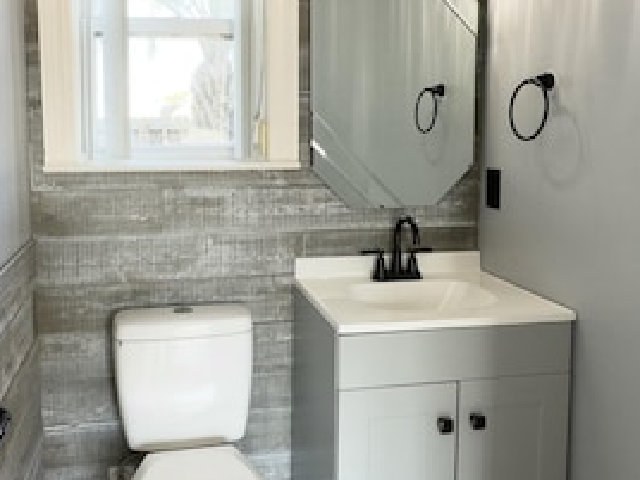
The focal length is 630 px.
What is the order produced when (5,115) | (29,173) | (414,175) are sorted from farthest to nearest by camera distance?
(414,175) → (29,173) → (5,115)

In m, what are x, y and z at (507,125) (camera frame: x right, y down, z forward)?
(0.56, -0.36, 1.96)

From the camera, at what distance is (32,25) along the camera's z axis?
167 cm

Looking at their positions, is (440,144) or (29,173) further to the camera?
(440,144)

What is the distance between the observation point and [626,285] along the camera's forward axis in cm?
157

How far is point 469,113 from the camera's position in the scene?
2072mm

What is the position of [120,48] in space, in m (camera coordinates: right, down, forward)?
(-0.63, -0.60, 1.86)

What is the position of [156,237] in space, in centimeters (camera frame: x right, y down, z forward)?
(-50, -2, 188)

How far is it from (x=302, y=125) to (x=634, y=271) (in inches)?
38.1

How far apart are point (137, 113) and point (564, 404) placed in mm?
1471

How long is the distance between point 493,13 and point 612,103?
2.00ft

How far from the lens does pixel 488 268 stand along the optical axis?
7.01 feet

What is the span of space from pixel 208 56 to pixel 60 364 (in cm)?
105

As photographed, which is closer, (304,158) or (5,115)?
(5,115)

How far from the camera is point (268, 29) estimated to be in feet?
6.15

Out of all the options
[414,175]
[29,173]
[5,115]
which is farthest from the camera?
[414,175]

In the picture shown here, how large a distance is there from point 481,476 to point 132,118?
1419mm

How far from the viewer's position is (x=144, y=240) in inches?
73.7

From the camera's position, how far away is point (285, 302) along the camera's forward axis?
2.02 m

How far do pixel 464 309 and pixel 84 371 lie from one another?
1120 mm

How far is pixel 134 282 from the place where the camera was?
188cm

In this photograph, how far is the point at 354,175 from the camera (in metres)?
2.02

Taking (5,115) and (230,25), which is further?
(230,25)
